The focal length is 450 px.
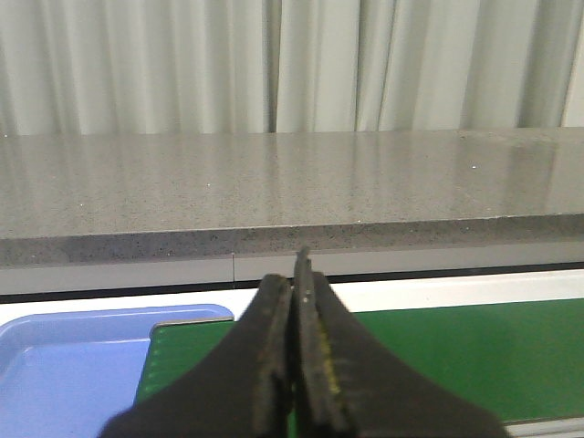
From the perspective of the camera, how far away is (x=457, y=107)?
1.14 meters

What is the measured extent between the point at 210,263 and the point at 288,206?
14.0cm

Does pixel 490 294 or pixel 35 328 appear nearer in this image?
pixel 35 328

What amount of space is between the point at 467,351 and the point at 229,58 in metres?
0.82

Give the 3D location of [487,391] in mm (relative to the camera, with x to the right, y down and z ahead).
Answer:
(158, 155, 368)

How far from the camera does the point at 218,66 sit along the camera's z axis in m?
1.01

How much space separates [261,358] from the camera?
0.07 m

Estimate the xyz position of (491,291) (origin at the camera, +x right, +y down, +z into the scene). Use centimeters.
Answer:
(27.8, 12.7, 63.3)

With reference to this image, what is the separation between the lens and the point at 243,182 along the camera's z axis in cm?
74.6

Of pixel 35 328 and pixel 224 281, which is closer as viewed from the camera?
pixel 35 328

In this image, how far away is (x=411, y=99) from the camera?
3.655 feet

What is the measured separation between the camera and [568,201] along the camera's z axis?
2.319 feet

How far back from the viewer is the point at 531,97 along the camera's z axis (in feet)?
3.85

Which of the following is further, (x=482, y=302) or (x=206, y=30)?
(x=206, y=30)

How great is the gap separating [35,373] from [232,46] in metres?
0.77

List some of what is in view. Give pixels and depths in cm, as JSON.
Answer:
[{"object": "blue tray", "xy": [64, 366], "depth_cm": 46.2}, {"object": "green conveyor belt", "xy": [438, 350], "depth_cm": 41.1}]

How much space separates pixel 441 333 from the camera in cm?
43.5

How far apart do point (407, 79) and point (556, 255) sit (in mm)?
569
